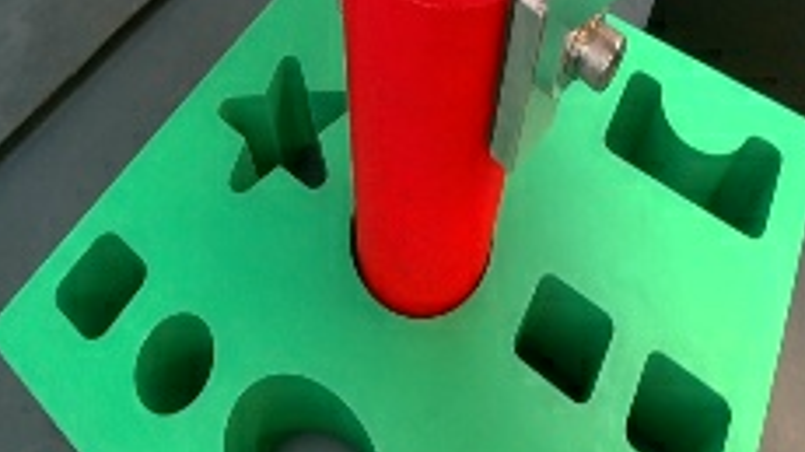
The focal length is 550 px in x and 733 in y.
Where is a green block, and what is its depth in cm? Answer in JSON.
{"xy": [586, 429], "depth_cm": 16.3}
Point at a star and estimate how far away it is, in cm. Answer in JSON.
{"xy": [285, 124], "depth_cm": 24.2}
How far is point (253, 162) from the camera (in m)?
0.220
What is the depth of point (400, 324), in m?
0.178
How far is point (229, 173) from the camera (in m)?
0.205
